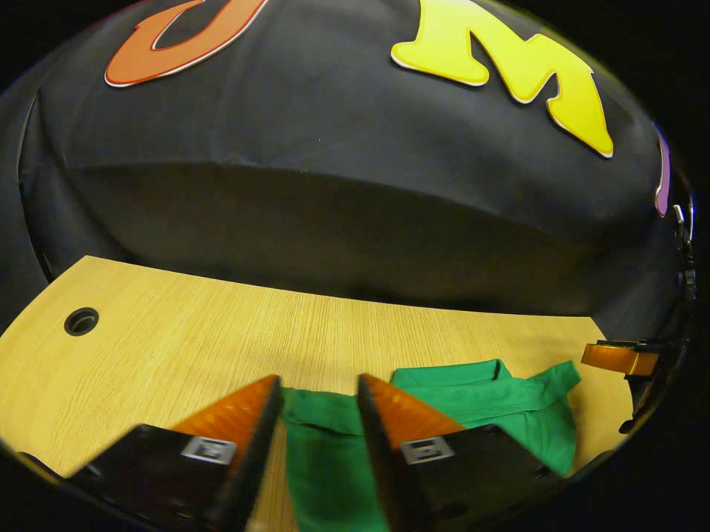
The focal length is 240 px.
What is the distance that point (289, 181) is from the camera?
0.682 feet

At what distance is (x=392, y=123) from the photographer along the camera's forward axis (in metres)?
0.18

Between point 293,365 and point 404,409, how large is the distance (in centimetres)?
12.9

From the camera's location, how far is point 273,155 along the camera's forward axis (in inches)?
7.50

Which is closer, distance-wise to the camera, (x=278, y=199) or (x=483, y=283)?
(x=278, y=199)

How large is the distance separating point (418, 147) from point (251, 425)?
26.1cm

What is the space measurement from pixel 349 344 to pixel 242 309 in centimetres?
12.9

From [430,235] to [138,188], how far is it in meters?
0.36

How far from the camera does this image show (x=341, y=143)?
0.619 ft

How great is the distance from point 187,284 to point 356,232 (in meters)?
0.23

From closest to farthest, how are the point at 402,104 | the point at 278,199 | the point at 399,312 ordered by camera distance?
the point at 402,104 < the point at 278,199 < the point at 399,312

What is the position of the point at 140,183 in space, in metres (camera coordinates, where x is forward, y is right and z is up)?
(0.178, -0.251, 0.116)

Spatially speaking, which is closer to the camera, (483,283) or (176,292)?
(176,292)

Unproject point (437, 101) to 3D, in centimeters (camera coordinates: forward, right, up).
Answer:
(16.1, 8.3, 17.4)

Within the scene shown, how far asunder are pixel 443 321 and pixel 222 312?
10.59 inches

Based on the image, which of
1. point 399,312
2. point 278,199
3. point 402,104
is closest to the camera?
point 402,104

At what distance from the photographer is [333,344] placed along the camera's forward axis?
0.23 m

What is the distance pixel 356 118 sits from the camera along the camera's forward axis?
0.17m

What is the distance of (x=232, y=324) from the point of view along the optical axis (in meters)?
0.22

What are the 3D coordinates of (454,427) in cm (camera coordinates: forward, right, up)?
(7.6, 4.7, -8.1)

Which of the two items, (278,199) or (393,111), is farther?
(278,199)

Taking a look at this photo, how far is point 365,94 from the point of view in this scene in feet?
0.52

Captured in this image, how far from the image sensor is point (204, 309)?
22.8 cm
